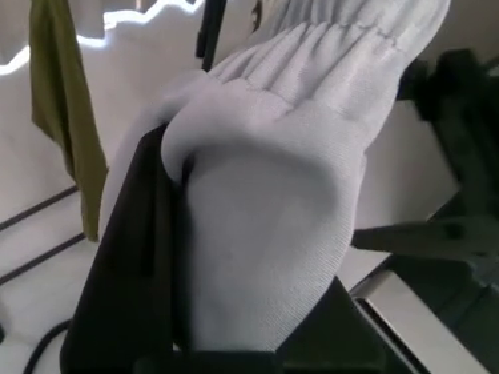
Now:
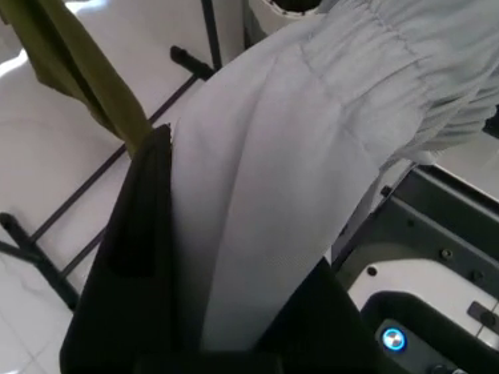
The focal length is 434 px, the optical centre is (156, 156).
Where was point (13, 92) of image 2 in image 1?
out of view
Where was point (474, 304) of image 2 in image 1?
out of view
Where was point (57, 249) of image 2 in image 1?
out of view
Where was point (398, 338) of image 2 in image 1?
out of view
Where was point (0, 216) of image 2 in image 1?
out of view
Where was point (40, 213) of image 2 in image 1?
out of view
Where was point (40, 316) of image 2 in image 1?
out of view
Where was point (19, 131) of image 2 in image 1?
out of view
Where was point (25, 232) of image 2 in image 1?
out of view
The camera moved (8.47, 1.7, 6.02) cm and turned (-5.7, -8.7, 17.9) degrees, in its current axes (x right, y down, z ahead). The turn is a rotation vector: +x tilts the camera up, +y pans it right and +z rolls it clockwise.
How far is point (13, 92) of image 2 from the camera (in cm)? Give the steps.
In image 1: out of view, so can't triangulate
Depth ~ 146.6 cm
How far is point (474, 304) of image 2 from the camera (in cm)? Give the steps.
In image 1: out of view, so can't triangulate
Depth ~ 32.5 cm
